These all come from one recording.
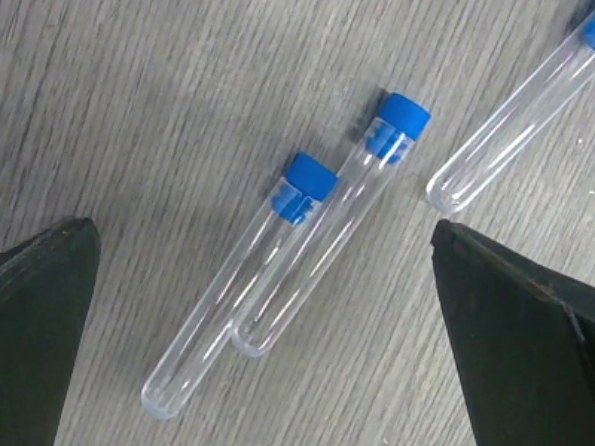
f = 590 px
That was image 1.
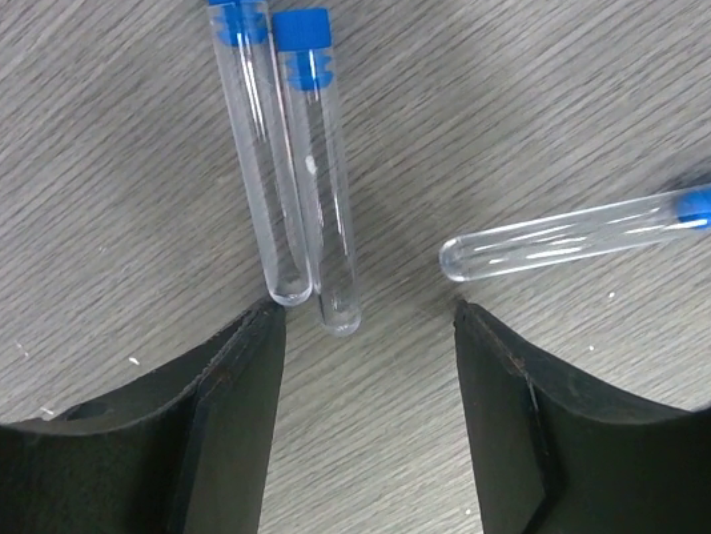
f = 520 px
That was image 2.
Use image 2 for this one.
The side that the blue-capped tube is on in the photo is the left.
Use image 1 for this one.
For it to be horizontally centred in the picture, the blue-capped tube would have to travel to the left.
